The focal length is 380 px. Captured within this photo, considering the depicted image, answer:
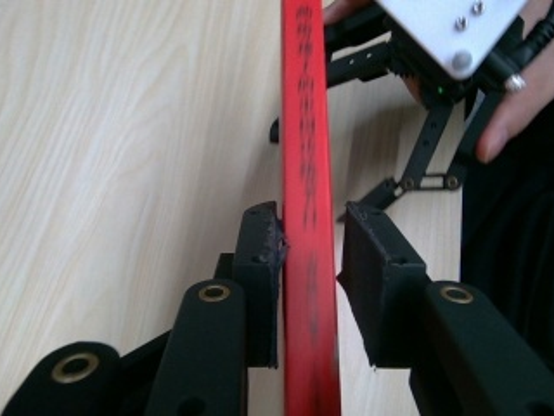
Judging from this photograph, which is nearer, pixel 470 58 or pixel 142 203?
pixel 470 58

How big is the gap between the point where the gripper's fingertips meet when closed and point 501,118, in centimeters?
13.5

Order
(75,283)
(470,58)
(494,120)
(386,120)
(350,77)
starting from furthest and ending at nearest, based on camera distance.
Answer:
(386,120), (75,283), (350,77), (494,120), (470,58)

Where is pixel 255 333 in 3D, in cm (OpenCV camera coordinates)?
(-0.5, 2.6, 7.9)

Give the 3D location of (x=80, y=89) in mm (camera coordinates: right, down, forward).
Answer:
(-151, -91, 288)

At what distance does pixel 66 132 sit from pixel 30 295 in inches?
4.63

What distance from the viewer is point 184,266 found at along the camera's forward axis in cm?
25.5

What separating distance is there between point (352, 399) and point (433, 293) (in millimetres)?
198

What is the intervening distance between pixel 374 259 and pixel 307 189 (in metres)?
0.024

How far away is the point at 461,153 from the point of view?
0.632 feet

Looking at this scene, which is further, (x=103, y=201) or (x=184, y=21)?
(x=184, y=21)

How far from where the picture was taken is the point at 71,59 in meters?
0.295

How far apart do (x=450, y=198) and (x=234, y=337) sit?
26.2 cm

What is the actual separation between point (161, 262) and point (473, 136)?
0.665 ft

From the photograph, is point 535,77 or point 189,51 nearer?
point 535,77

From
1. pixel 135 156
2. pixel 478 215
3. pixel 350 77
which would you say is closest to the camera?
pixel 350 77

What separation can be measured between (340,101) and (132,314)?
8.59 inches

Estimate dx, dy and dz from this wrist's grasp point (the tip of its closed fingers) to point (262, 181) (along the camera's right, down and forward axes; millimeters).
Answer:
(-21, -27, 163)

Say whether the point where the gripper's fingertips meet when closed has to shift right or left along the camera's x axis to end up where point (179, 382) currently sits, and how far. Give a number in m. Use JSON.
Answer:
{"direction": "left", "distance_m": 0.024}

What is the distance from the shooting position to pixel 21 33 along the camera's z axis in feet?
0.982

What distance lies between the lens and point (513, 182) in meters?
0.375

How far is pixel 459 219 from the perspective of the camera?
277 mm

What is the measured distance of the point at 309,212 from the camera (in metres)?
0.092

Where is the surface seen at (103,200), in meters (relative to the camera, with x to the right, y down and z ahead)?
(-0.122, -0.005, 0.264)

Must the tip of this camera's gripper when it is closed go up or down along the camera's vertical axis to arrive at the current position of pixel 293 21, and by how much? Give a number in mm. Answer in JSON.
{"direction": "up", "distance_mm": 65}

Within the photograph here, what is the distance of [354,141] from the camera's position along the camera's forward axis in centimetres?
29.0

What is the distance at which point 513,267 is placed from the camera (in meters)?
0.323
